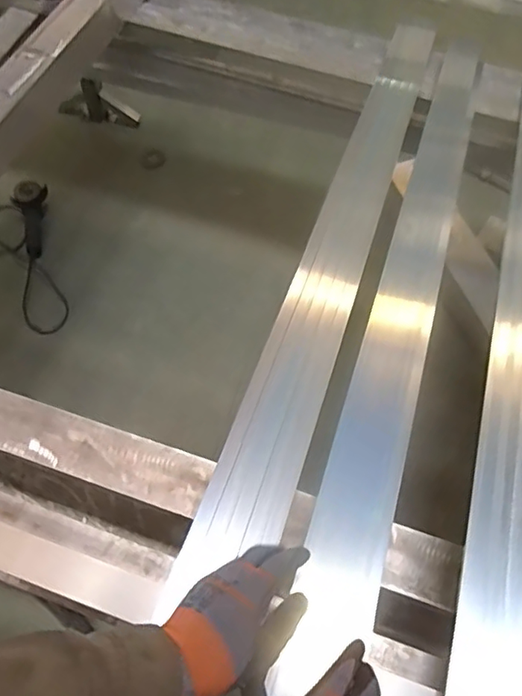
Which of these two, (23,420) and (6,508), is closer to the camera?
(6,508)

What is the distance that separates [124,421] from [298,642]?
116.5 cm

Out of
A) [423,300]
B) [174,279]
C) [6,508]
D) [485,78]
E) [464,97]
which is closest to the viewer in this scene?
[6,508]

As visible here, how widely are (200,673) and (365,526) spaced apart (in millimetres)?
267

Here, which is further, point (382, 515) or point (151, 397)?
point (151, 397)

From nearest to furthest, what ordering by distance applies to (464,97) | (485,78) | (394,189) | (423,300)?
(423,300)
(394,189)
(464,97)
(485,78)

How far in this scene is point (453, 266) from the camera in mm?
1760

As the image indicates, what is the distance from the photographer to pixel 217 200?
2.12 m

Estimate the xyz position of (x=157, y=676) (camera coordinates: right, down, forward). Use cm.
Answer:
(-8.2, 26.1, 42.6)

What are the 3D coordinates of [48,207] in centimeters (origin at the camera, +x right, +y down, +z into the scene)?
(-75.5, -50.0, 191.9)

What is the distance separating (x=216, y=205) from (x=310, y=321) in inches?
57.12

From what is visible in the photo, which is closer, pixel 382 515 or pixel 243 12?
pixel 382 515

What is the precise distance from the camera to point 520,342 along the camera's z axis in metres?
0.85

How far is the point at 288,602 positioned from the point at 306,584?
0.11 metres

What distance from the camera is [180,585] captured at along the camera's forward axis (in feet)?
1.92

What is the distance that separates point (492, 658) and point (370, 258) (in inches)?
22.81

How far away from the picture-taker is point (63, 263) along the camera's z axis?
181.8 centimetres

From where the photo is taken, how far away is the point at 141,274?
6.005 ft

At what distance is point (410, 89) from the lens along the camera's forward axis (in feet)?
3.85

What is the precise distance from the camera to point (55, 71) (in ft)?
4.27

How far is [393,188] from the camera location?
100.5 cm

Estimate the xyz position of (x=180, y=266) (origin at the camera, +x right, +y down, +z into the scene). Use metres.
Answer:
(-0.278, -0.282, 1.874)

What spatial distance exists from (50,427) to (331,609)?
0.57 m
